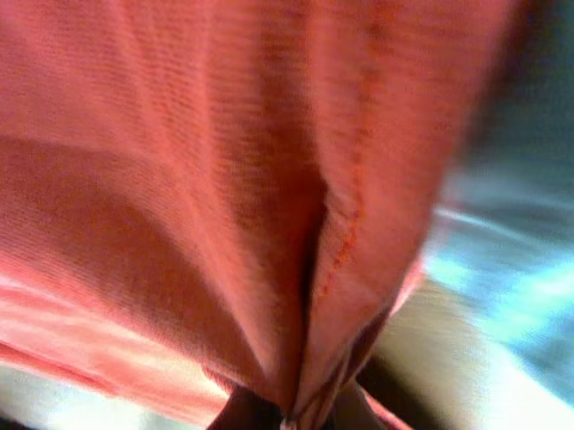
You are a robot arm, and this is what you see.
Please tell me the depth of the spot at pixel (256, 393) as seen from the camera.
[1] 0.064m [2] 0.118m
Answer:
[1] 0.064m
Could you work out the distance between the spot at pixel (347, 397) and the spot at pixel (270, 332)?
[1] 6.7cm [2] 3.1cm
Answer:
[2] 3.1cm
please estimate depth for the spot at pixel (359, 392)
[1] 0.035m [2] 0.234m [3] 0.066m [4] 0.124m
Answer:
[3] 0.066m
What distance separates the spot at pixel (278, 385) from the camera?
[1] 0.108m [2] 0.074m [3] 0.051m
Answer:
[2] 0.074m
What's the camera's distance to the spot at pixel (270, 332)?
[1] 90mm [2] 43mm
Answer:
[1] 90mm
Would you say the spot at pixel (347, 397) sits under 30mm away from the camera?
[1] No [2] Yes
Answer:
[1] No
